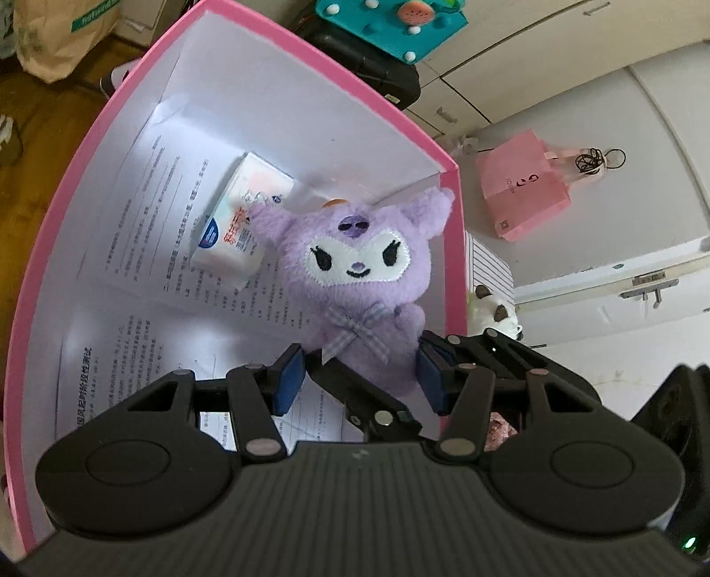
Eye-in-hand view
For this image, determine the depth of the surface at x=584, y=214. 80.1 centimetres
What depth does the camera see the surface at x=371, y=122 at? 18.4 centimetres
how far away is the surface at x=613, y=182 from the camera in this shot 73.7 centimetres
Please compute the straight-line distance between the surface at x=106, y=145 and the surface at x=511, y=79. 115.0 centimetres
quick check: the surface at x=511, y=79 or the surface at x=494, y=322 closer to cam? the surface at x=494, y=322
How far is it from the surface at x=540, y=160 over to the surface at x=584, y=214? 21.7 centimetres
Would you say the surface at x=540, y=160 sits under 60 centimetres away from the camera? no
